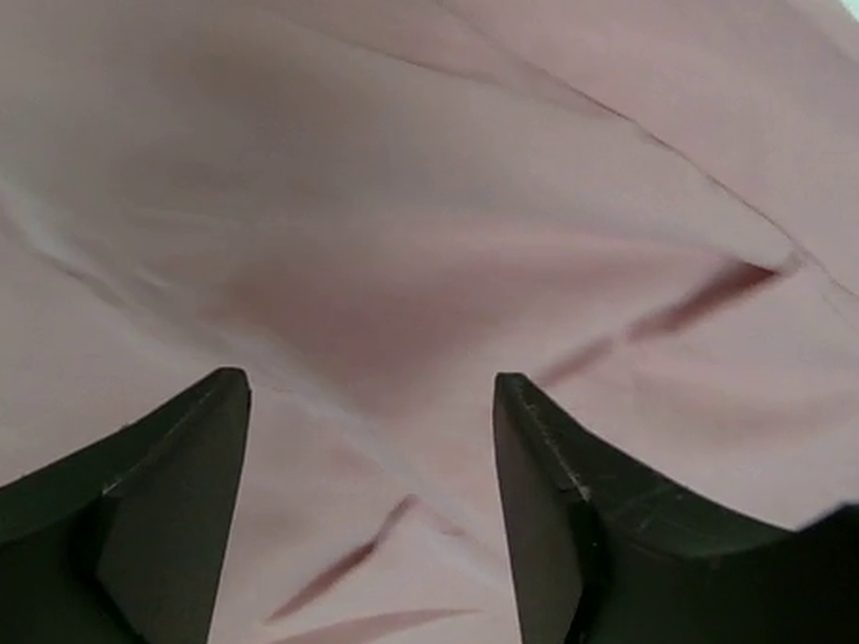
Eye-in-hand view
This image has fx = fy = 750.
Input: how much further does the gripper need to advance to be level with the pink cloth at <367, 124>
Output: Looks like 117 mm.
